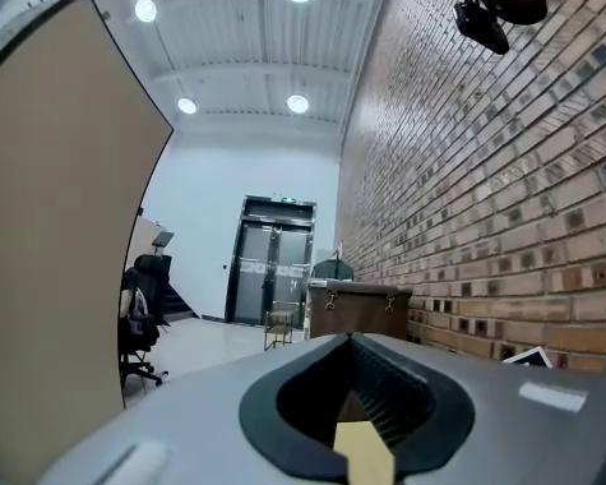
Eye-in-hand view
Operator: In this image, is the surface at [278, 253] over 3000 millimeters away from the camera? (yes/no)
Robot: Yes
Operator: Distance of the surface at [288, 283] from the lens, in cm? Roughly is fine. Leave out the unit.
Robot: 429
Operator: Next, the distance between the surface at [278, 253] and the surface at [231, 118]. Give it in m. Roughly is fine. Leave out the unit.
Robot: 4.24
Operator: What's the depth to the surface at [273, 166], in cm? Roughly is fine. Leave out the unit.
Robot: 479
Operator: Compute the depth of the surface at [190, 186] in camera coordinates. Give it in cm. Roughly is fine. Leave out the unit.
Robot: 460
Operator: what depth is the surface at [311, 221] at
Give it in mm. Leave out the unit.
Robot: 4518
